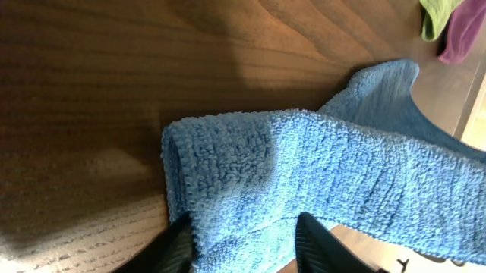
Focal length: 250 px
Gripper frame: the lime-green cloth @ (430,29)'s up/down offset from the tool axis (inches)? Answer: 2.4 inches up
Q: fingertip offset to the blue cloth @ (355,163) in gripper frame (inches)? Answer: 2.4 inches right, 0.1 inches up, 1.6 inches forward
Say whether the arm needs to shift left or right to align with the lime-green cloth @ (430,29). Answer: right
